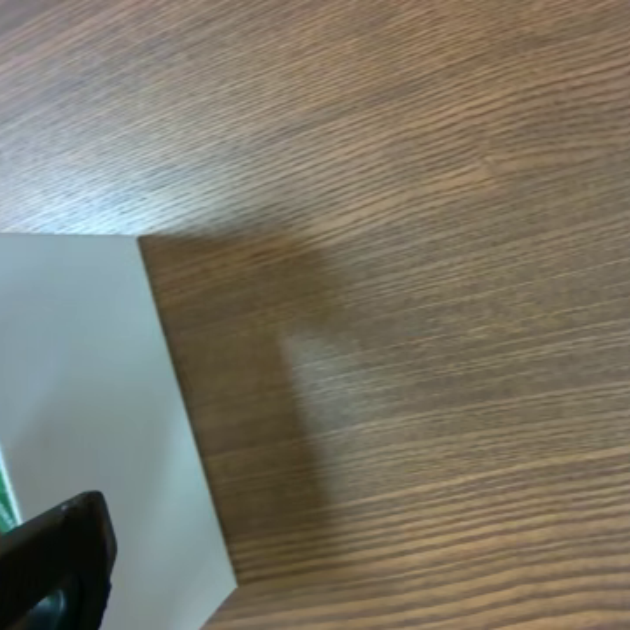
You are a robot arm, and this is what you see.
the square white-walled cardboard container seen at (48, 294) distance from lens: 21.8 centimeters.
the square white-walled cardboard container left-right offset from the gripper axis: 13.7 centimeters left.
